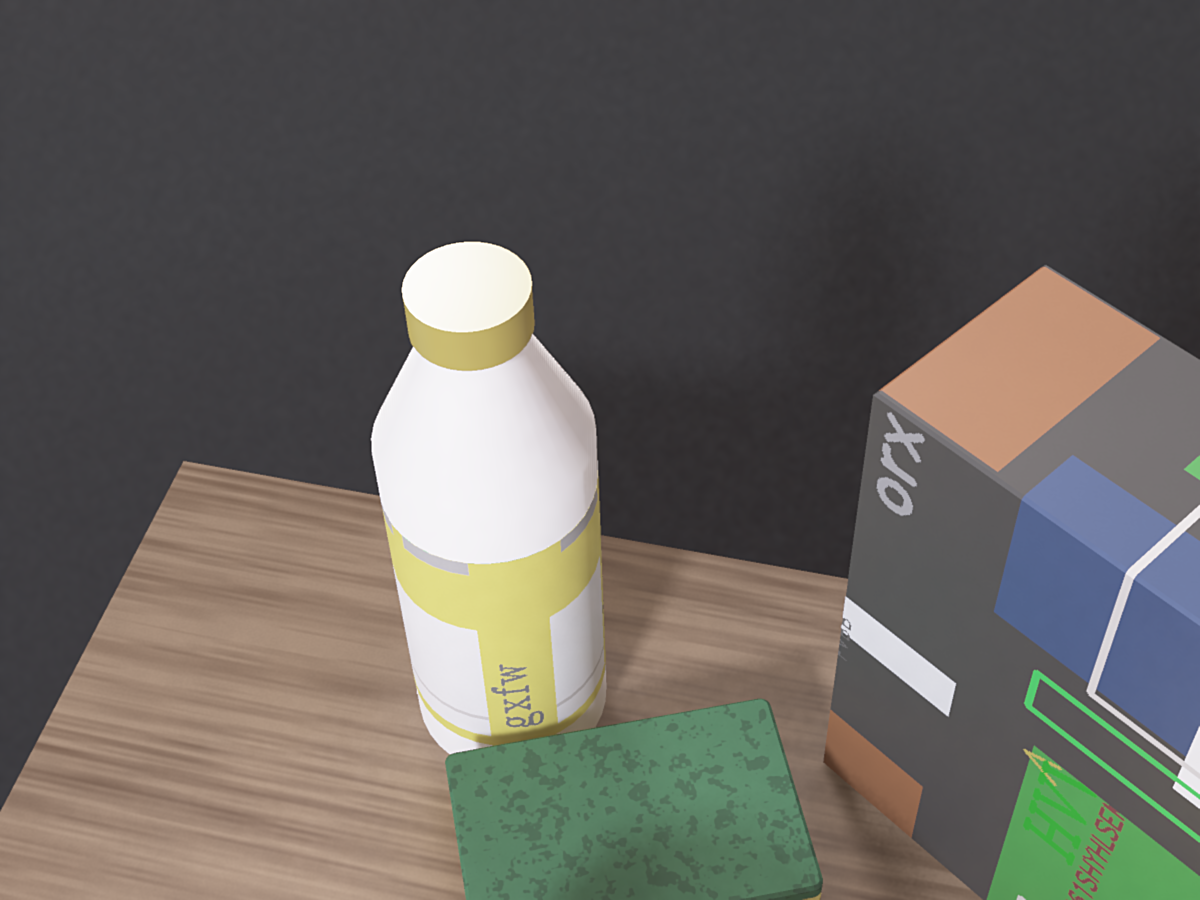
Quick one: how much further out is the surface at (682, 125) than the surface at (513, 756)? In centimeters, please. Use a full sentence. With the surface at (513, 756) set to zero depth, the surface at (682, 125) sits at 28.8 centimetres.
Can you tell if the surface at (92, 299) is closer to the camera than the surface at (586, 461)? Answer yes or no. No
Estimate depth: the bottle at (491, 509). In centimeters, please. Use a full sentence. The estimated depth of the bottle at (491, 509) from the camera is 42.7 centimetres.
